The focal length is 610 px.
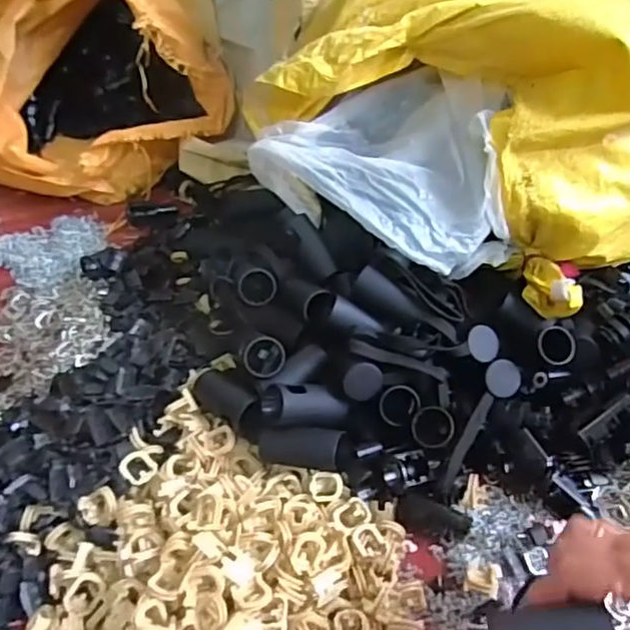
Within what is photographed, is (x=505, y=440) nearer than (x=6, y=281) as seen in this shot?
Yes

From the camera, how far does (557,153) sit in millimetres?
465

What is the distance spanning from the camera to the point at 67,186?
2.308 ft

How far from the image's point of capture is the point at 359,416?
1.553 ft

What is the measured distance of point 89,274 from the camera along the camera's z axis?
644 millimetres

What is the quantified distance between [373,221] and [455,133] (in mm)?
112

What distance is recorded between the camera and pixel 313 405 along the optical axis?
1.505 ft

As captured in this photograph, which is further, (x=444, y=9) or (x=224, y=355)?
(x=224, y=355)

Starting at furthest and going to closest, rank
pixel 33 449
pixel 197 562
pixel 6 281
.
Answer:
1. pixel 6 281
2. pixel 33 449
3. pixel 197 562

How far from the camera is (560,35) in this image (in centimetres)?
42.9

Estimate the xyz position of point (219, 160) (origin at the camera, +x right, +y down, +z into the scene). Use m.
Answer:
(-0.098, -0.167, 0.675)

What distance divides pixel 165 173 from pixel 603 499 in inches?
22.78

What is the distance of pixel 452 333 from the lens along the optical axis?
1.473 ft

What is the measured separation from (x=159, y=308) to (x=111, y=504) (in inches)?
7.82

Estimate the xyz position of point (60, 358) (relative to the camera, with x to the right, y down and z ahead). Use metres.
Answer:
(-0.217, 0.037, 0.566)

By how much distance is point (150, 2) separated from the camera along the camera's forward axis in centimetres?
66.4

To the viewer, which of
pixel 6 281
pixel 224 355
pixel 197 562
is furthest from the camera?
pixel 6 281

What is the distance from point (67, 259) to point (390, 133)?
1.184 ft

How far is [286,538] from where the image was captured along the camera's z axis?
418 mm

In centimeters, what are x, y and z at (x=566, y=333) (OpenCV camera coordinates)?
(20.3, 1.4, 46.4)

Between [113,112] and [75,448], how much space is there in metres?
0.468

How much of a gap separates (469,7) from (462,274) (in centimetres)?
21.5

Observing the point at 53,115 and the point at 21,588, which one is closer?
the point at 21,588
